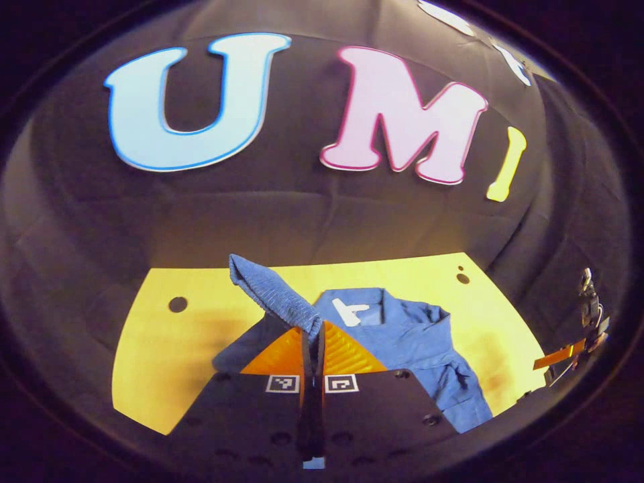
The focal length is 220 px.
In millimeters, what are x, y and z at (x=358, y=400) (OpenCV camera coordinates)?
(14, 64, 56)

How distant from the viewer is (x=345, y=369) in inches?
3.22

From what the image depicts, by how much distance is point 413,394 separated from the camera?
0.06m

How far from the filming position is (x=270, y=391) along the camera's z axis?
61 mm

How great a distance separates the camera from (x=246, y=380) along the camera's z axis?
0.07 metres

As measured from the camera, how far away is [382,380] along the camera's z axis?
0.222ft

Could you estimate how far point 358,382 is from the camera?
0.07 m

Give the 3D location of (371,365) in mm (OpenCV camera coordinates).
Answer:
(25, 67, 85)

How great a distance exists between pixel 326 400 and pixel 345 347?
0.153 feet

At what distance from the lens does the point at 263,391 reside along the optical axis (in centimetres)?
6.0

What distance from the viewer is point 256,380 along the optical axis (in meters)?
0.07

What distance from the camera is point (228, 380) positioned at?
64 millimetres

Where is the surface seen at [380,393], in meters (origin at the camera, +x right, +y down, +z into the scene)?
(0.023, 0.064, 0.059)

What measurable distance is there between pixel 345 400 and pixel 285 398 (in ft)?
0.07
